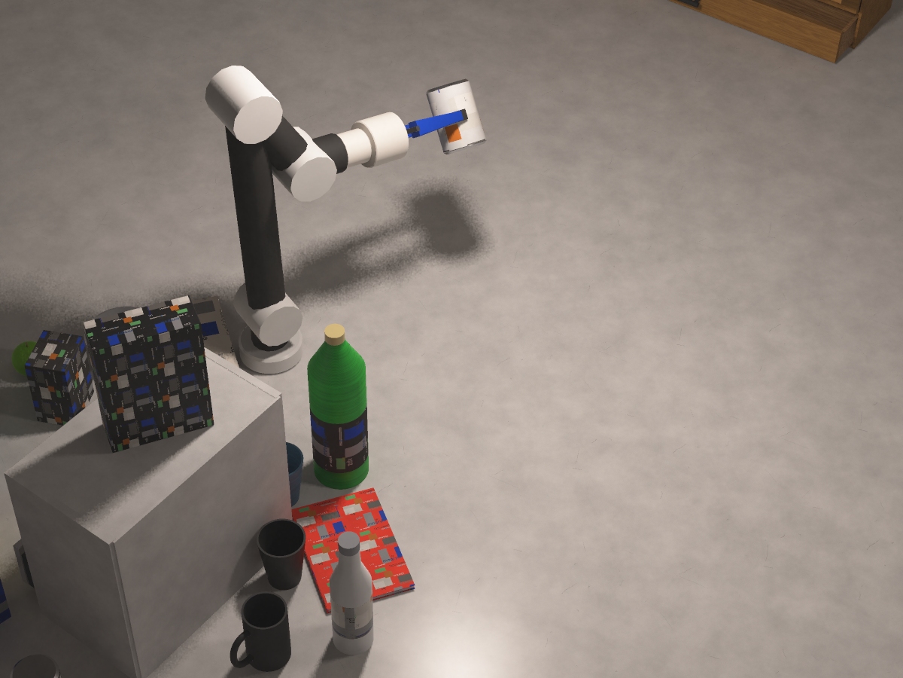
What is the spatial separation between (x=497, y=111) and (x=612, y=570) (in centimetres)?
114.7

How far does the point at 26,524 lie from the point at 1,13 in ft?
5.301

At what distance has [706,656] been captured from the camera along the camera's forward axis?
247.8 centimetres

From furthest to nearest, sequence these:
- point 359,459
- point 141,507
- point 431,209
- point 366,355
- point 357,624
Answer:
point 431,209, point 366,355, point 359,459, point 357,624, point 141,507

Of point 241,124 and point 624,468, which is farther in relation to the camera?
point 624,468

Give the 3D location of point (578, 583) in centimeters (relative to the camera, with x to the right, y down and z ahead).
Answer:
(19.2, 37.0, 256.7)

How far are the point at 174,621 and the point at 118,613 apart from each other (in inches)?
5.05

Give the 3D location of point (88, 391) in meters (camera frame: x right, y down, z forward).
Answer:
(-0.600, 0.086, 2.804)

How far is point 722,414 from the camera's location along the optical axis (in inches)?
110.84

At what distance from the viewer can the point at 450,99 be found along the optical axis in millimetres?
2763

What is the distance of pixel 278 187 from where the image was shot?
3211mm

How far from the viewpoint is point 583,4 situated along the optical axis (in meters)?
3.652

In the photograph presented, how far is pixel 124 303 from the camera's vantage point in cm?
298.2

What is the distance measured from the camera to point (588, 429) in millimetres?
2788

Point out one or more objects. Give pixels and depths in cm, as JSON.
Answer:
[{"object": "bottle", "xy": [351, 599], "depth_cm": 237.5}, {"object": "cup", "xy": [282, 552], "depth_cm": 256.8}]

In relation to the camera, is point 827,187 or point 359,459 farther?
point 827,187

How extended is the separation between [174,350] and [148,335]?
0.046 meters

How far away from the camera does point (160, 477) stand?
2286mm
